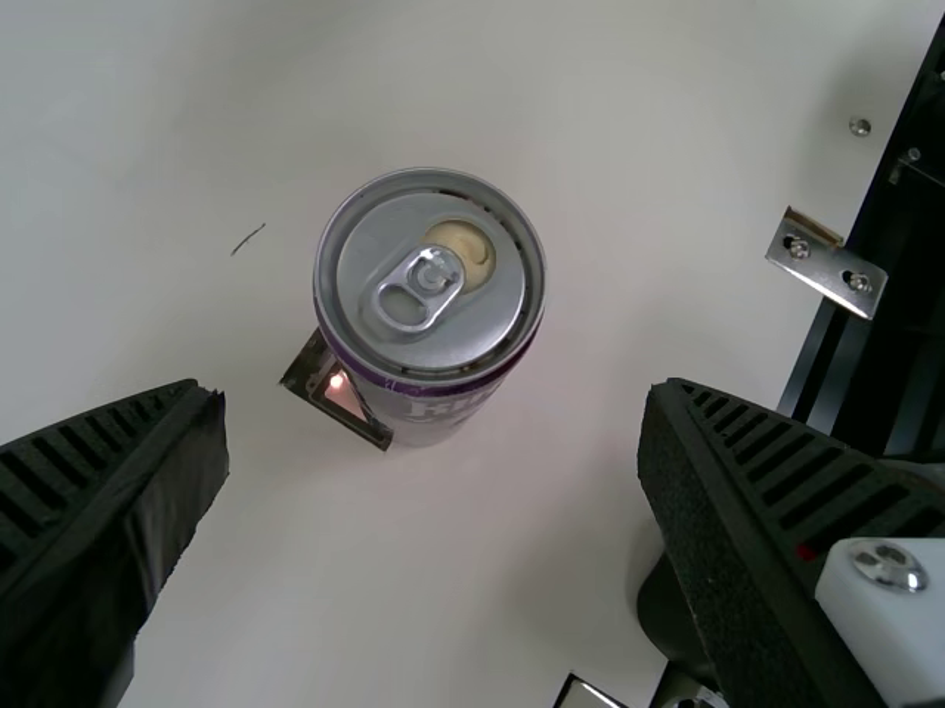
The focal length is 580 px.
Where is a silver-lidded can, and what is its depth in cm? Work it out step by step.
Position in the image: (428, 286)
Opposite edges: (361, 189), (498, 385)
Apparent span = sqrt((498 - 361)^2 + (385 - 189)^2) = 239 px
Physical span ≈ 5.8 cm
Depth = focal length * physical span / apparent span = 580 * 5.8 / 239 = 14.1 cm
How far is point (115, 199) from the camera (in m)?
0.283
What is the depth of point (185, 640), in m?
0.243
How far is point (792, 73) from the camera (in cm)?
35.6
